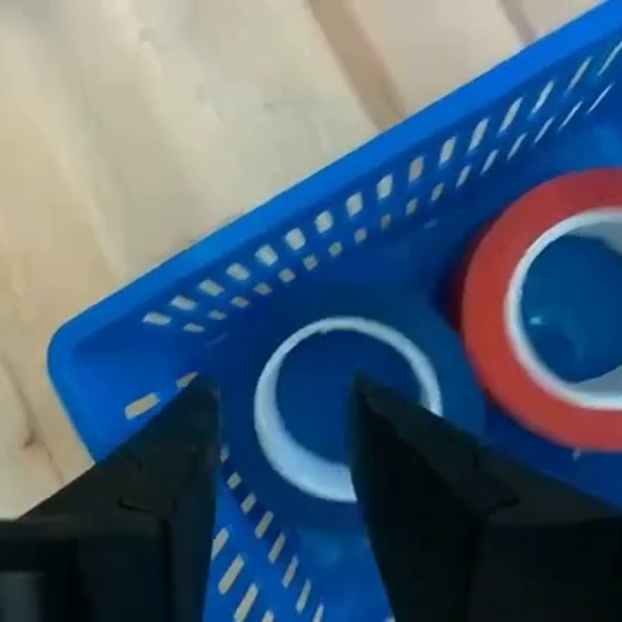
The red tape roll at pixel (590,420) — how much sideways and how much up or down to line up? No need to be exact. Shift it 3 inches to the right and 0 inches down.
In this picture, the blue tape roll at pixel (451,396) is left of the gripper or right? Right.
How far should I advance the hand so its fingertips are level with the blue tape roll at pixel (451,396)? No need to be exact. 1 inch.
